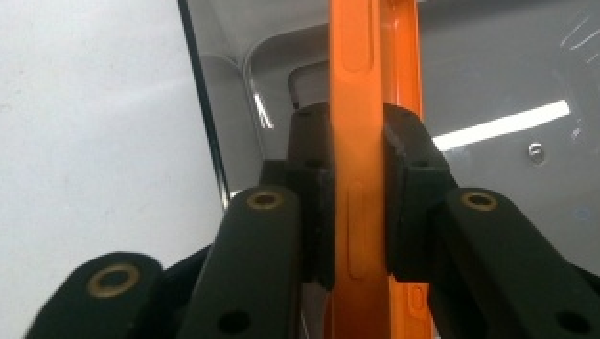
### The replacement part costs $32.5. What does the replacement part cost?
$32.5

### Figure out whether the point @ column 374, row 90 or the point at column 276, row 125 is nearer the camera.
the point @ column 374, row 90

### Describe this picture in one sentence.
A black robot gripper holds a long orange object over a clear, greyish plastic container on a white surface.

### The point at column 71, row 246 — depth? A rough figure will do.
173 mm

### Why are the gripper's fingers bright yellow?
They aren't yellow; the gripper's fingers are black.

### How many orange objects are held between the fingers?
Just one.

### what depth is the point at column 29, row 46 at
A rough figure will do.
195 mm

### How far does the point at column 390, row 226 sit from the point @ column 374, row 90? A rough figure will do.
33 mm

